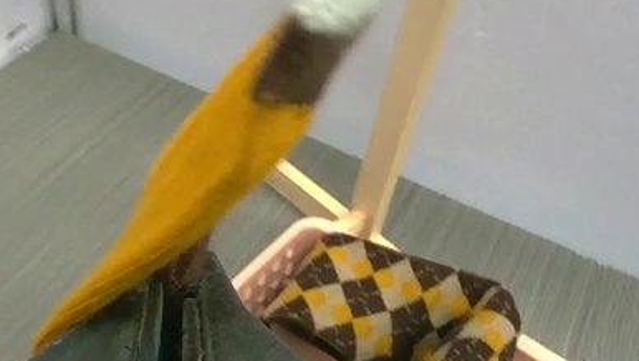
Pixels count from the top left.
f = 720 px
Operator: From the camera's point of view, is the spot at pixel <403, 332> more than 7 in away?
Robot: Yes.
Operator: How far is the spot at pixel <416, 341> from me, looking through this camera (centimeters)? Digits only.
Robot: 42.5
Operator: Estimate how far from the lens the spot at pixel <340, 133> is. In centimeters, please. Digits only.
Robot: 65.9
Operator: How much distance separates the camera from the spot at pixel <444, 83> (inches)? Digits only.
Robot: 24.0
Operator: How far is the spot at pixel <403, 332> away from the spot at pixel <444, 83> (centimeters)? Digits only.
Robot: 25.4
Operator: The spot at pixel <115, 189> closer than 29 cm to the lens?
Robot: No.
